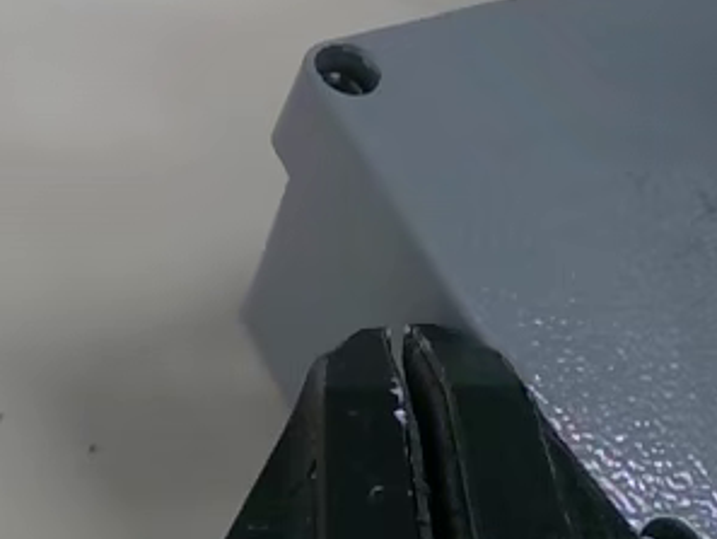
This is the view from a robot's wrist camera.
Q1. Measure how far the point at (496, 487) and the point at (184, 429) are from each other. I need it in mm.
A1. 80 mm

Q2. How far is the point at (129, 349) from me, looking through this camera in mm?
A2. 144 mm

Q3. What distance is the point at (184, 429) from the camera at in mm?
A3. 140 mm

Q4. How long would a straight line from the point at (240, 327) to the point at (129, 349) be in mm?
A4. 18 mm

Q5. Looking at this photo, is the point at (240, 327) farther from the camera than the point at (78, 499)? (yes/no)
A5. yes

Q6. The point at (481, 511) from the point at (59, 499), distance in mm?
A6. 82 mm

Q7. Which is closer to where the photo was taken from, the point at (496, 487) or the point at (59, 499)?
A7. the point at (496, 487)

